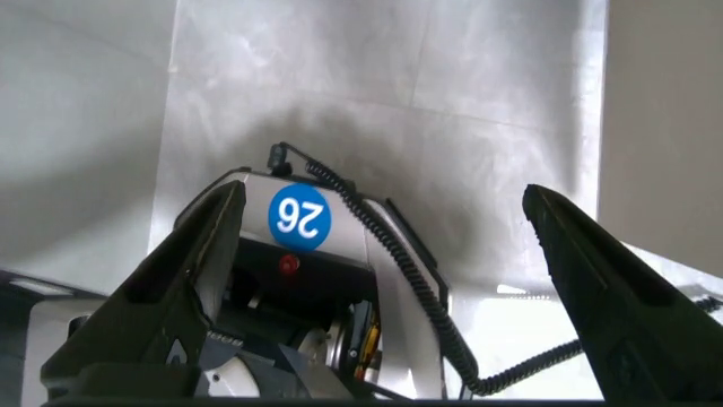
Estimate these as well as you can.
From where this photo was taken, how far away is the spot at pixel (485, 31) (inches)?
The camera is separated from the spot at pixel (485, 31) by 26.9 inches.
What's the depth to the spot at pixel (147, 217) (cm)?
Along the camera's viewing axis, the spot at pixel (147, 217) is 92.2 centimeters out.
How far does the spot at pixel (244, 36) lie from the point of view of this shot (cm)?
The distance between the lens and the spot at pixel (244, 36) is 81.0 centimeters.
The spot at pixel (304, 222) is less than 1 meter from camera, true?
Yep.
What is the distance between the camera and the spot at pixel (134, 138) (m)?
The distance between the lens and the spot at pixel (134, 138) is 0.911 meters.
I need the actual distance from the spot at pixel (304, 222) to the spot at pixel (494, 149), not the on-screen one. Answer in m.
The spot at pixel (494, 149) lies at a distance from the spot at pixel (304, 222) of about 0.395 meters.
